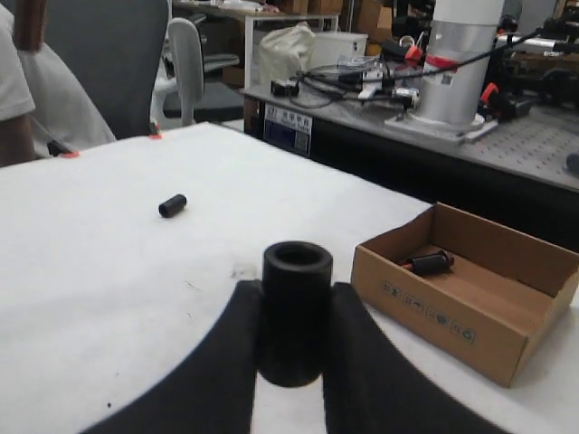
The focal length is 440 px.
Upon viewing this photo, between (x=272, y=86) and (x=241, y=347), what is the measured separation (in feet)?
2.711

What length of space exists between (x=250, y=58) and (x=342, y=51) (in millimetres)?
773

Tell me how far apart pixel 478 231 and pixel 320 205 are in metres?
0.195

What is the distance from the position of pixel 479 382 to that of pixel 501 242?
0.165 metres

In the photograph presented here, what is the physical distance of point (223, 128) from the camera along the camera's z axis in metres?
0.849

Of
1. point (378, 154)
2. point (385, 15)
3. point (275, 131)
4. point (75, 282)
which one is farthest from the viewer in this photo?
point (385, 15)

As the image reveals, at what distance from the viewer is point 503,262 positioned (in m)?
0.447

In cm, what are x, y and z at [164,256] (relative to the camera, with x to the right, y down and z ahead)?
(-13.2, 6.1, 44.7)

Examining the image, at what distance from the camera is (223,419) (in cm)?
6.1

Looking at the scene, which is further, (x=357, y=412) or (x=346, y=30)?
(x=346, y=30)

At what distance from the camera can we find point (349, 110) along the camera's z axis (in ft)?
2.578

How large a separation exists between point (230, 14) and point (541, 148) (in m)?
3.066

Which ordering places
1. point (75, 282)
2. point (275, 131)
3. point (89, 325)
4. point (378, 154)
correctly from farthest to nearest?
point (275, 131), point (378, 154), point (75, 282), point (89, 325)

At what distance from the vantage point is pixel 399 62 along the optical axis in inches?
34.38

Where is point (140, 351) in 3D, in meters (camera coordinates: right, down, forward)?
(-0.116, 0.117, 0.333)

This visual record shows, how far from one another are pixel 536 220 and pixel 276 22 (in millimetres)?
3287

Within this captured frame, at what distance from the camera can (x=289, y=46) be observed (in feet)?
10.727

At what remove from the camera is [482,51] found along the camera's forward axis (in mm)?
657

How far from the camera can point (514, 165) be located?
58.6 centimetres

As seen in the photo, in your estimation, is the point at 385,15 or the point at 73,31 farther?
the point at 385,15

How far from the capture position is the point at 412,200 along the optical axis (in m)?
0.604

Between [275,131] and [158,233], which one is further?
[275,131]

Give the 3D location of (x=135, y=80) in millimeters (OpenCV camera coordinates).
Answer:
(-408, -296, 1132)
